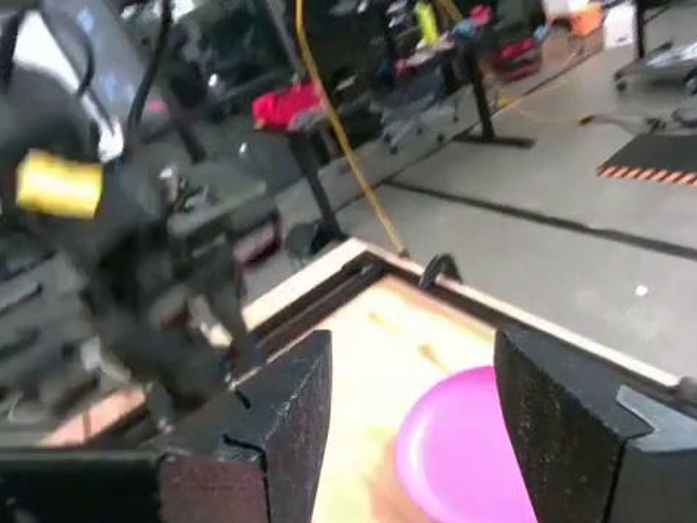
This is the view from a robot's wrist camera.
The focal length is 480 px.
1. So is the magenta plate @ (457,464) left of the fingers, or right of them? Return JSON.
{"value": "right"}
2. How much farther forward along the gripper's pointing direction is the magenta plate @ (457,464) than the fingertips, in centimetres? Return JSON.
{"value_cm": 29.4}
